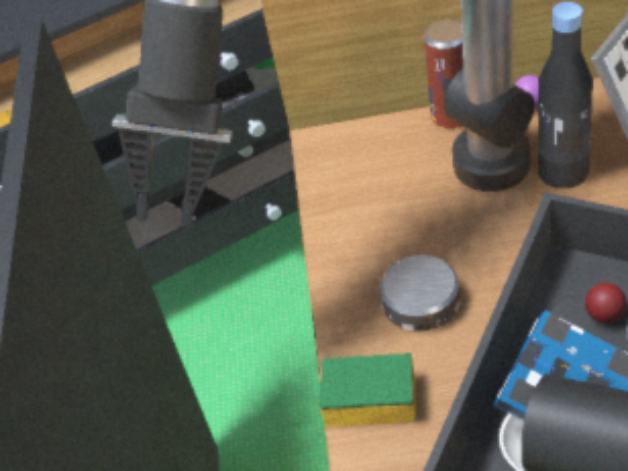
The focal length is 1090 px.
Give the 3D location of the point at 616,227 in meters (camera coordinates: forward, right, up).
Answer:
(1.147, 0.322, 0.009)

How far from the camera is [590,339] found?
0.992 metres

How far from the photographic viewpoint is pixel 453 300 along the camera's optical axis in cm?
114.7

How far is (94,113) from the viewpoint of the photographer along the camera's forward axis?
5.894 feet

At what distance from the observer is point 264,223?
6.920ft

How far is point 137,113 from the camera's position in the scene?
3.078ft

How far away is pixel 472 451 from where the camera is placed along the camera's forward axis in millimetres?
1048

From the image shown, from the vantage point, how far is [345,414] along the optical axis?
1077mm

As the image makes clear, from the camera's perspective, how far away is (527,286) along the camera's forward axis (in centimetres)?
114.8

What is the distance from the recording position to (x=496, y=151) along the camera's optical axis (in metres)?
1.260
